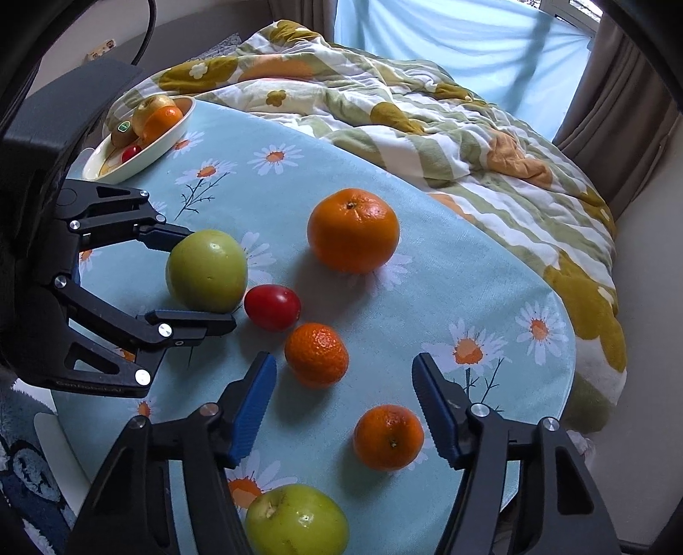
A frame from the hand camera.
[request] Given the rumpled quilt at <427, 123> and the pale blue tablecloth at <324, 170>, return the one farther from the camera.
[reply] The rumpled quilt.
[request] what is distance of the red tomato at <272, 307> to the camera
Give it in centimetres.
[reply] Roughly 14.2 cm.
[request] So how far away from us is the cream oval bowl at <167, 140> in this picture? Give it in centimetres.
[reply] Roughly 22.2 cm.
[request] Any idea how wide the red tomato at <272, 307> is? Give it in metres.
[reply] Roughly 0.034 m.
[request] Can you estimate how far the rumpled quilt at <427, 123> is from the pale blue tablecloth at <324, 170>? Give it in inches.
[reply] Roughly 23.8 in.
